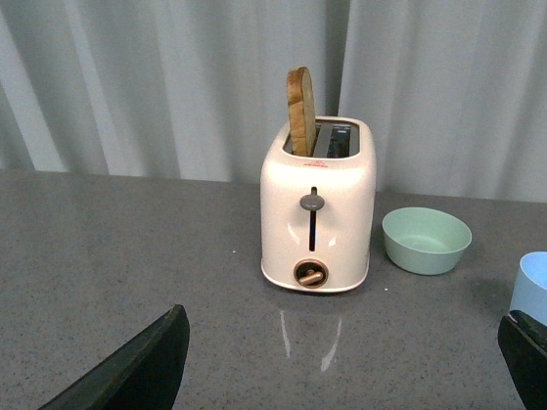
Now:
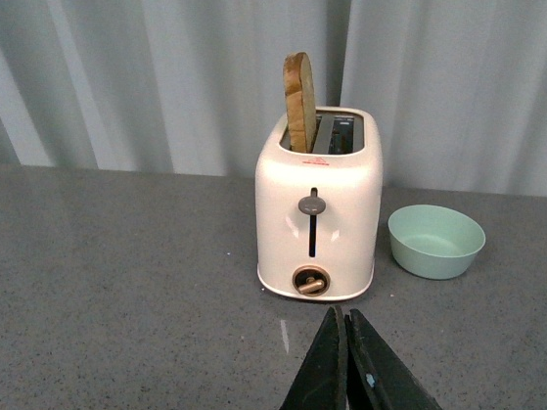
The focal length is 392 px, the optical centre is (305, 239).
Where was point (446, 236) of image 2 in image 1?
[437, 236]
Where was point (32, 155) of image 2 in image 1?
[47, 161]
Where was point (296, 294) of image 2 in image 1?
[296, 286]
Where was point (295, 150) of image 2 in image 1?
[296, 154]
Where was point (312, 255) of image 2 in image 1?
[312, 249]
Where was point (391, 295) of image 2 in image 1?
[385, 288]
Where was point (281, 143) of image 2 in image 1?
[284, 148]
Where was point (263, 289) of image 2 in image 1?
[267, 282]
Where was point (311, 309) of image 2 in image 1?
[311, 300]
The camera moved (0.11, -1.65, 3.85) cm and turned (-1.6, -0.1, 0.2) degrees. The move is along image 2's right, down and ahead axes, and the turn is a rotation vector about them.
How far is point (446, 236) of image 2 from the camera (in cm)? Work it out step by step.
In image 1: (437, 236)
Lens distortion: small
Without the rotation = (437, 236) rotated by (1.6, 0.1, -0.2) degrees = (438, 225)
Disparity in y = 225 − 236 = -11 px
Pixels from centre = 225 − 239 = -14 px
Depth = (focal length × move down − pixels from centre × move ahead) ÷ disparity = (392 × (-1.65) − (-14) × 3.85) ÷ (-11) = (-646.8 − (-53.9)) ÷ (-11) = -592.9 ÷ (-11) = 53.9 cm
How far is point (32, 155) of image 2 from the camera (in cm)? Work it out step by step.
In image 1: (47, 161)
Lens distortion: small
Without the rotation = (47, 161) rotated by (1.6, 0.1, -0.2) degrees = (46, 151)
Disparity in x = 46 − 32 = 14 px
Pixels from centre = 46 − 305 = -259 px
Depth = (focal length × move right − pixels from centre × move ahead) ÷ disparity = (392 × 0.11 − (-259) × 3.85) ÷ 14 = (43.12 − (-997.15)) ÷ 14 = 1040.27 ÷ 14 = 74.3 cm
